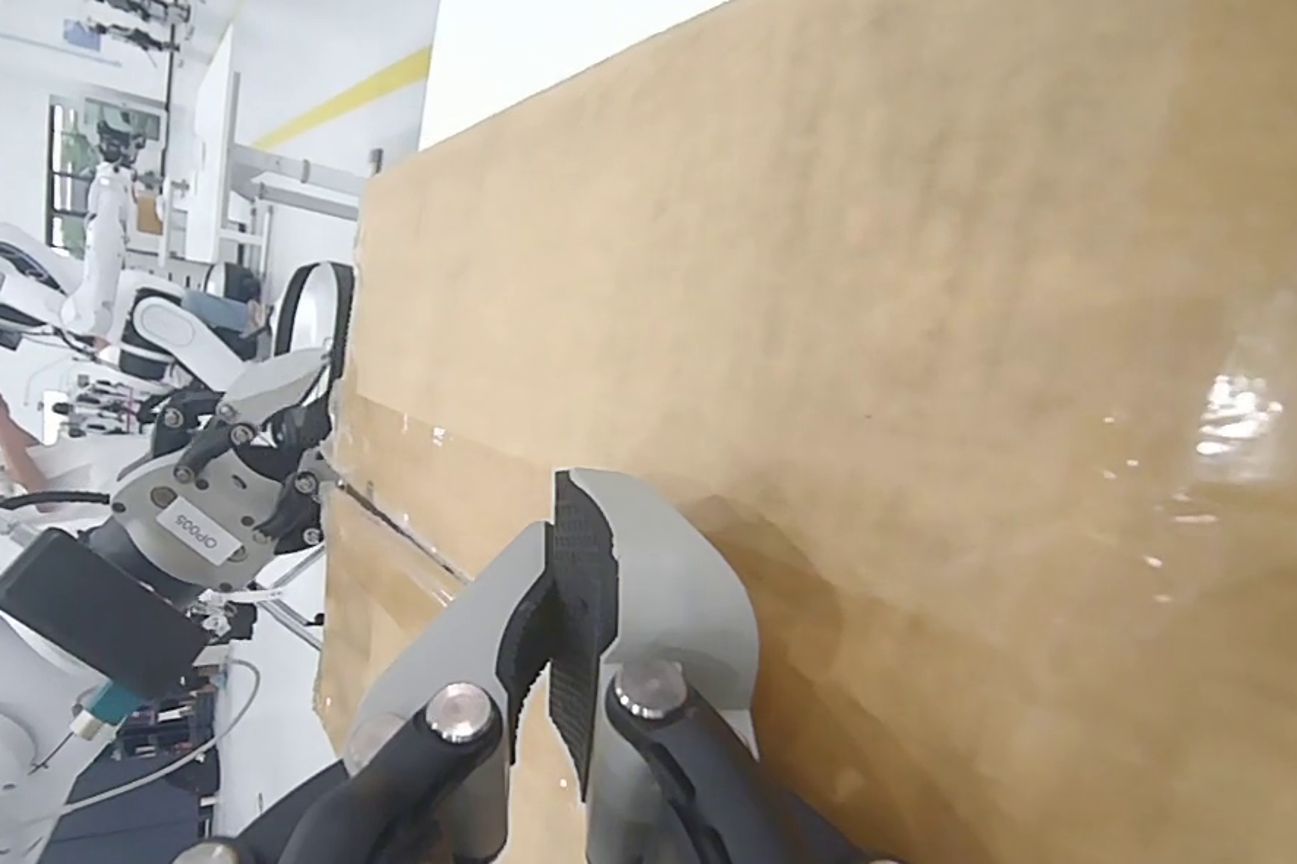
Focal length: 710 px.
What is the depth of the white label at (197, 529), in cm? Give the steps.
Actual size ≈ 3.6 cm
Edges: (166, 506), (232, 556)
Apparent size = √((232 − 166)² + (556 − 506)²) = 83 px
Distance from the camera = focal length × actual size / apparent size = 710 × 3.6 / 83 = 30.8 cm
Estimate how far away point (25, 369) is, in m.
6.620
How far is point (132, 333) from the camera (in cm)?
201.8
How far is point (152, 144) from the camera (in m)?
6.499
